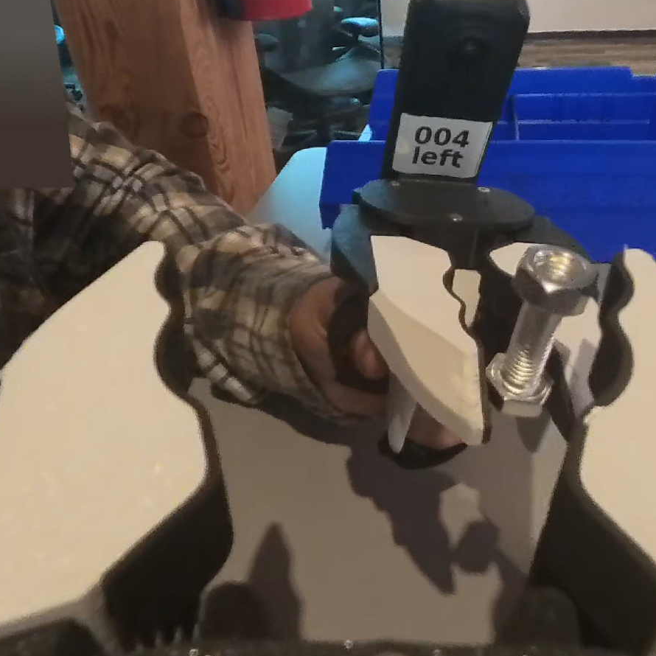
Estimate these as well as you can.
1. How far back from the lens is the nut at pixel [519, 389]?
From the look of it, the nut at pixel [519, 389] is 14.5 centimeters from the camera.
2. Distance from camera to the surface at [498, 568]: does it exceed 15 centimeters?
yes
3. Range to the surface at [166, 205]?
In this image, the depth of the surface at [166, 205] is roughly 40.0 centimeters.
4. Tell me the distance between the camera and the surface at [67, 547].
The surface at [67, 547] lies at roughly 6.9 centimeters from the camera.
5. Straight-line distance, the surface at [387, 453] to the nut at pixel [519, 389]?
The distance of the surface at [387, 453] from the nut at pixel [519, 389] is about 16.2 centimeters.
